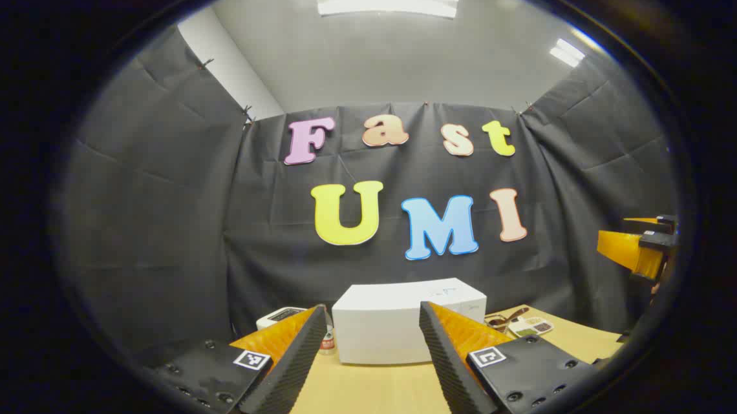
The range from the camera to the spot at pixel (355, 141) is 1.11 meters.
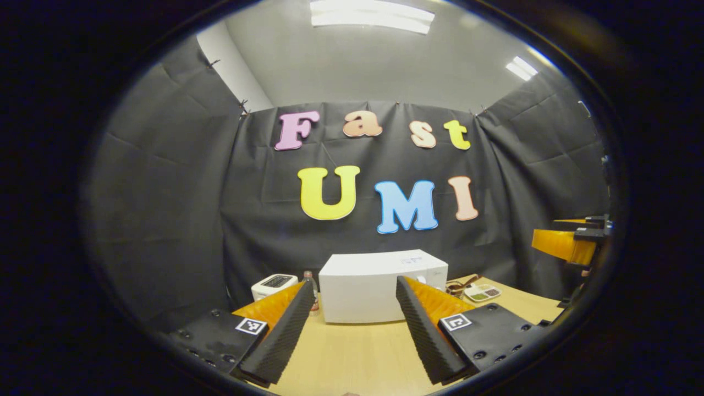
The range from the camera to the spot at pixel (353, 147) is 1.04 meters.
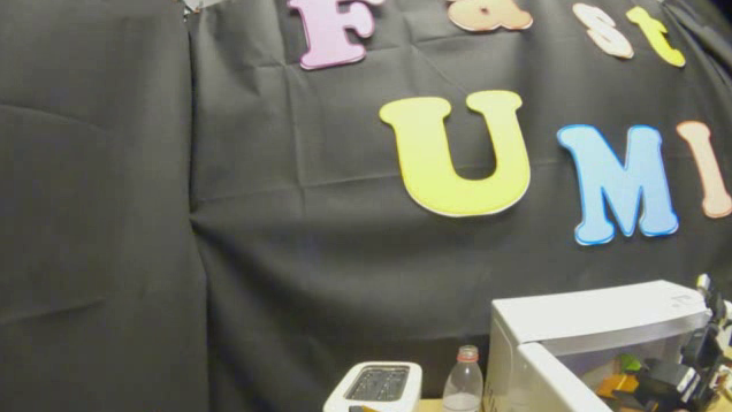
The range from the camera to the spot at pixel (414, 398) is 0.47 meters.
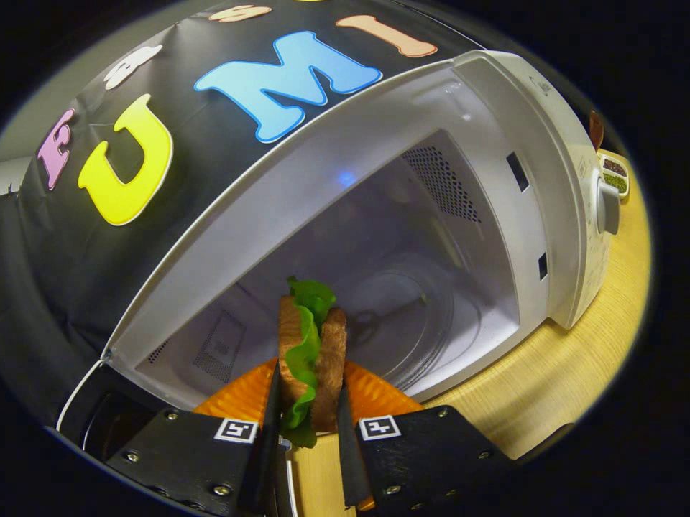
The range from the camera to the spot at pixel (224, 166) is 0.35 meters.
